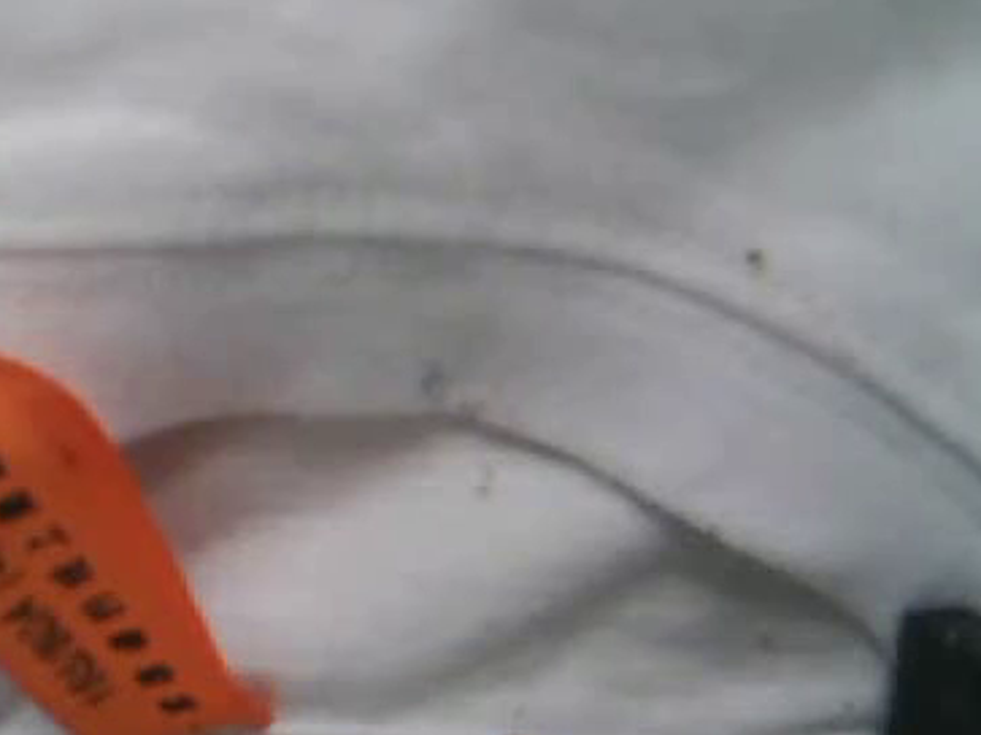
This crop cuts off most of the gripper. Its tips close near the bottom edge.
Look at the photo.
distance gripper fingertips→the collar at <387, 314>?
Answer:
From the fingertips, the distance to the collar at <387, 314> comes to 3.9 cm.
